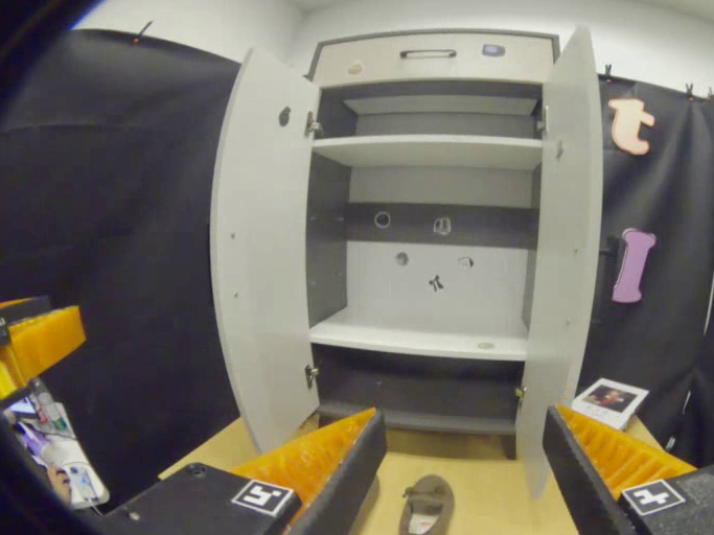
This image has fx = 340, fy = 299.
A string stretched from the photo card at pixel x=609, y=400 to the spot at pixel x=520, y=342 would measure 37.9 centimetres.
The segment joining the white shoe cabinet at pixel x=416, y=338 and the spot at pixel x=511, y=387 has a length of 32.6 centimetres.
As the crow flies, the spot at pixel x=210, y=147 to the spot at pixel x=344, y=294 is 71.6 centimetres.
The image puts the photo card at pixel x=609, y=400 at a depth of 62.6 centimetres.
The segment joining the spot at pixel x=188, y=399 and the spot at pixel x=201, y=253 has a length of 51.5 centimetres.
